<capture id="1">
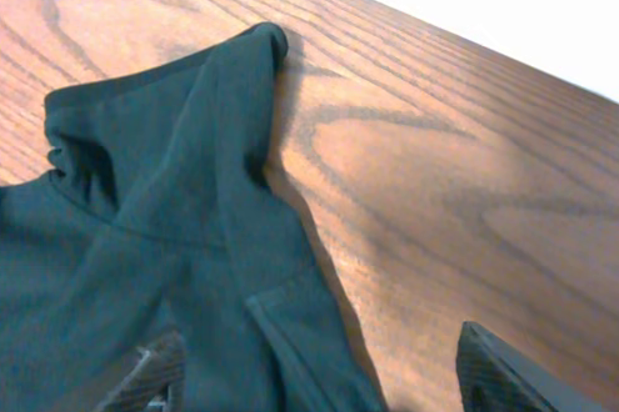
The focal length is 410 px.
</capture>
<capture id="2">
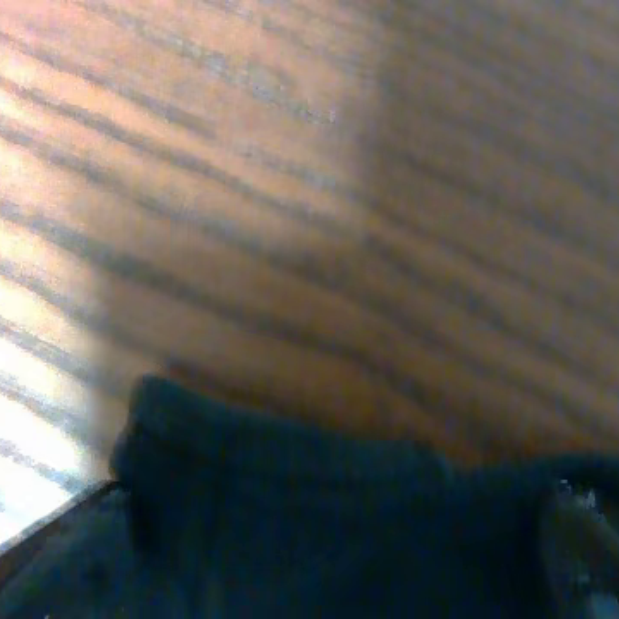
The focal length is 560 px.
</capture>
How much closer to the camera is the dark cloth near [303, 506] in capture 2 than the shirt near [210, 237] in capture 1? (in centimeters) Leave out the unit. 13
